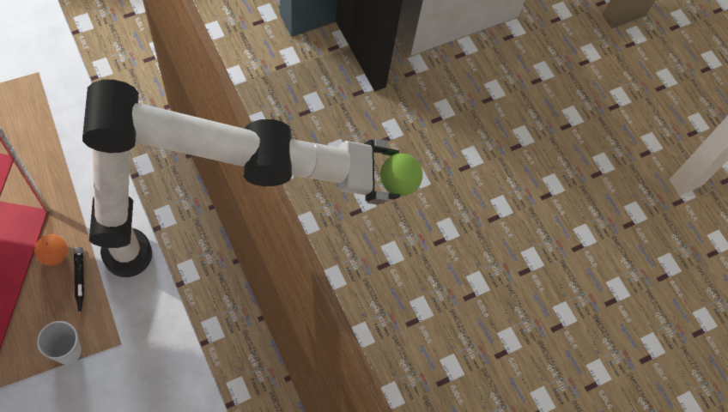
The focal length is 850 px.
- distance camera to pixel (101, 75): 2.90m
- camera range gap pixel (360, 274) over the marker at (79, 277): 1.01m
- depth of the cup at (59, 342): 1.62m
- pixel (237, 155) → the cup at (59, 342) length: 0.62m
- pixel (237, 155) range from camera: 1.27m
- nearest pick (pixel (346, 153), pixel (348, 219)): pixel (346, 153)
- range pixel (348, 219) to pixel (154, 95): 0.79m
